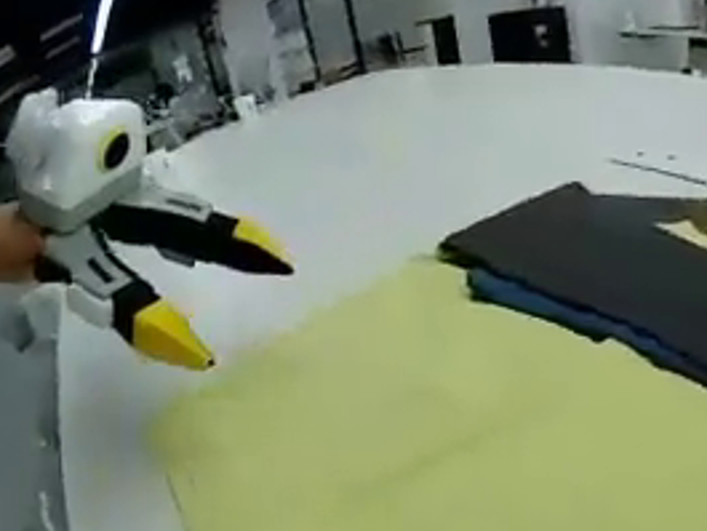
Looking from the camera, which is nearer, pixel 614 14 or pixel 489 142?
pixel 489 142

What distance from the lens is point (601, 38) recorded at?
2.587 m

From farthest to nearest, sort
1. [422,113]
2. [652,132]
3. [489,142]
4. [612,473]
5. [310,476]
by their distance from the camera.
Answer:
[422,113], [489,142], [652,132], [310,476], [612,473]

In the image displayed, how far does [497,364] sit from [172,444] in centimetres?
19.8

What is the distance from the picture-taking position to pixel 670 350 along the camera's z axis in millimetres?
251

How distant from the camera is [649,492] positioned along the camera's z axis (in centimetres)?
18.3

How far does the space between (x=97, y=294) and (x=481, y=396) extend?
22.1cm

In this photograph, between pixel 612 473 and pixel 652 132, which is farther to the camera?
pixel 652 132

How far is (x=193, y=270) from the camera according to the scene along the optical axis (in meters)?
0.588

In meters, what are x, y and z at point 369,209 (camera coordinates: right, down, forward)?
(0.014, -0.057, 0.574)

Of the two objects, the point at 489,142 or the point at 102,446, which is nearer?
the point at 102,446

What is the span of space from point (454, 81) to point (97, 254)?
1.169 metres

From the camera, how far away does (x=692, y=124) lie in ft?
2.111

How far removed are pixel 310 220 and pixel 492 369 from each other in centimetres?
35.8

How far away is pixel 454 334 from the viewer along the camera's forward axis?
32.2 cm

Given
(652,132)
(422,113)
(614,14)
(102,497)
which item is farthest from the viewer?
(614,14)

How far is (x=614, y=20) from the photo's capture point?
2587mm

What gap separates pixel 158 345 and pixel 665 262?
31.1 centimetres

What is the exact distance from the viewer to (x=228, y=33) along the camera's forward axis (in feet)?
20.056

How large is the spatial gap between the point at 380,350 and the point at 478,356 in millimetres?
62

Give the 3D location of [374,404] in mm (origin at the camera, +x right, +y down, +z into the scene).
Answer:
(11, 72, 287)

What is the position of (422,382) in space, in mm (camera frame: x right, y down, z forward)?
(37, 62, 291)

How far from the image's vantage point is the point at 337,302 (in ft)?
1.335
